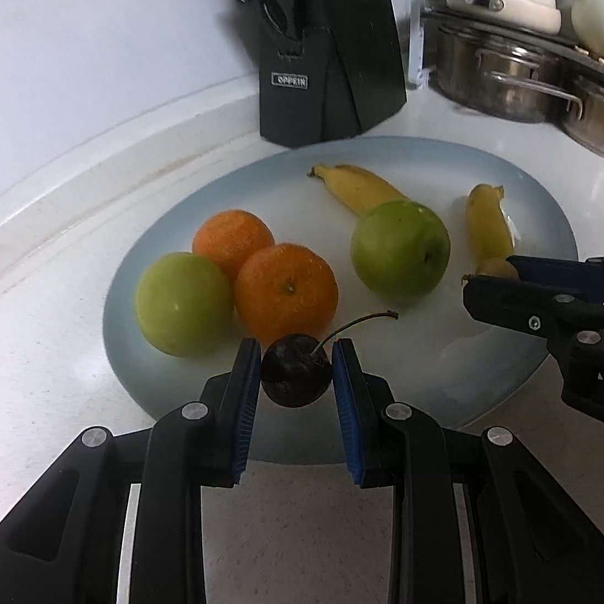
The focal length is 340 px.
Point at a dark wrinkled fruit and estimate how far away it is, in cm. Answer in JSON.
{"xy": [295, 379], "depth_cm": 11.3}
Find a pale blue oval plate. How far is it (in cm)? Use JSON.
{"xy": [448, 364], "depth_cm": 14.4}
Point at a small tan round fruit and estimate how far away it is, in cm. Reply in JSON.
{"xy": [490, 267], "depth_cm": 12.7}
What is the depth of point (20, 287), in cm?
21.7
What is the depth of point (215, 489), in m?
0.119
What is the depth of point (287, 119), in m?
0.296
